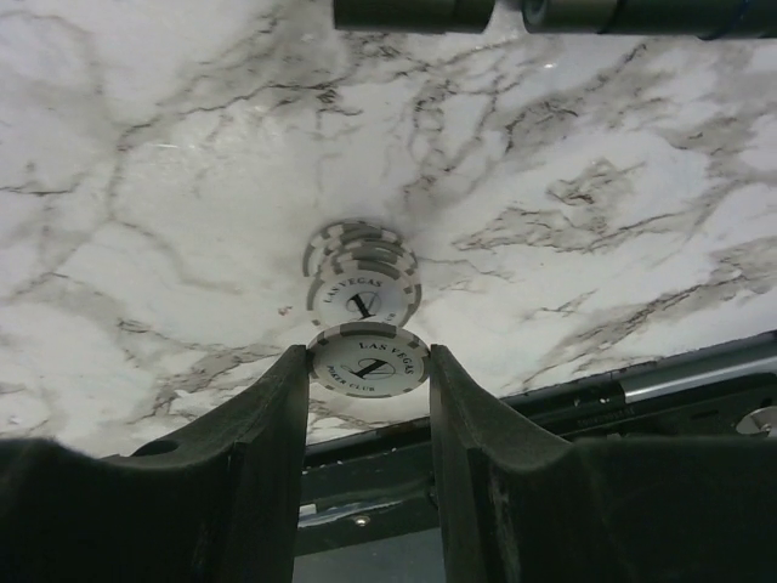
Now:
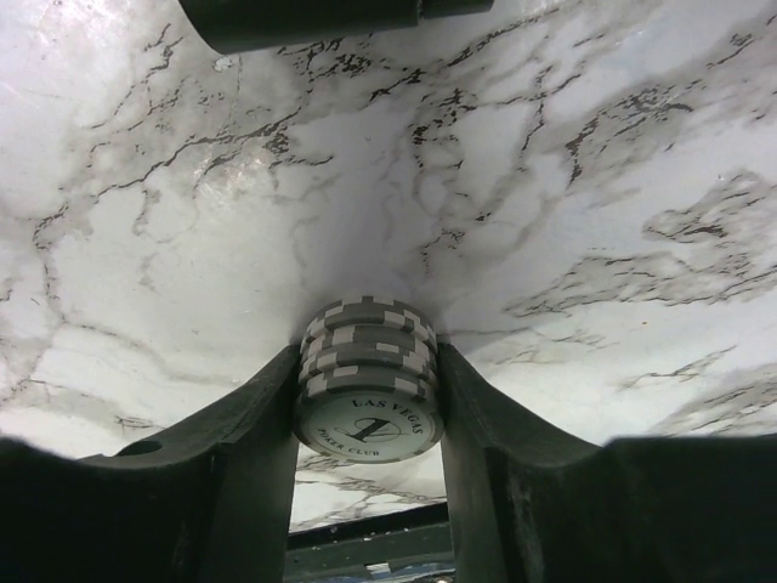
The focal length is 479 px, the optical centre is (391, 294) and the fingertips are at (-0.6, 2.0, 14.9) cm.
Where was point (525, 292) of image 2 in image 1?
[467, 230]
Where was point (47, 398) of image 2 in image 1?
[61, 295]
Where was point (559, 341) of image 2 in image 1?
[485, 274]
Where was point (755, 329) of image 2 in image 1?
[609, 277]
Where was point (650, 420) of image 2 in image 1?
[540, 351]
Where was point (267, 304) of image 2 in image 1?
[283, 219]
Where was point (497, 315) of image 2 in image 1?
[446, 247]
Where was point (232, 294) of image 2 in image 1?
[259, 208]
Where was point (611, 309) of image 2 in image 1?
[521, 250]
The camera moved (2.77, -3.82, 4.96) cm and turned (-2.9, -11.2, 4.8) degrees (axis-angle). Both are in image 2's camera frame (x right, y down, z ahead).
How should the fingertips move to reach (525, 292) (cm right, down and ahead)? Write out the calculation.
In image 1: (467, 230)
Lens distortion: small
With the camera's turn undone = (467, 230) rotated by (2.9, 11.2, -4.8) degrees = (561, 191)
Disparity in y = 191 - 292 = -101 px
Pixels from centre = 191 - 294 = -103 px
Depth = (focal length × move down - pixels from centre × move ahead) / disparity = (479 × (-3.82) - (-103) × 4.96) / (-101) = (-1829.78 - (-510.88)) / (-101) = -1318.9 / (-101) = 13.1 cm
Right of the camera = (x - centre x) × depth / focal length = (525 - 391) × 13.1 / 479 = 3.7 cm
Down from the camera = (y - centre y) × depth / focal length = (292 - 294) × 13.1 / 479 = -0.1 cm
Offset = (right, down, depth) - fingertips = (3.7, -0.1, 13.1) - (-0.6, 2.0, 14.9) = (4.3, -2.1, -1.8) cm
If I closed now, would that point be between the fingertips? no
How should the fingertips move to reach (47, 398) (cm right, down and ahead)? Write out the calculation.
In image 1: (61, 295)
Lens distortion: small
With the camera's turn undone = (61, 295) rotated by (2.9, 11.2, -4.8) degrees = (184, 293)
Disparity in x = 184 - 47 = 137 px
Pixels from centre = 184 - 391 = -207 px
Depth = (focal length × move right - pixels from centre × move ahead) / disparity = (479 × 2.77 - (-207) × 4.96) / 137 = (1326.83 - (-1026.72)) / 137 = 2353.55 / 137 = 17.2 cm
Right of the camera ≈ -12.6 cm
Down from the camera ≈ 3.8 cm
Offset = (right, down, depth) - fingertips = (-12.6, 3.8, 17.2) - (-0.6, 2.0, 14.9) = (-12.0, 1.8, 2.3) cm
If I closed now, would that point be between the fingertips? no
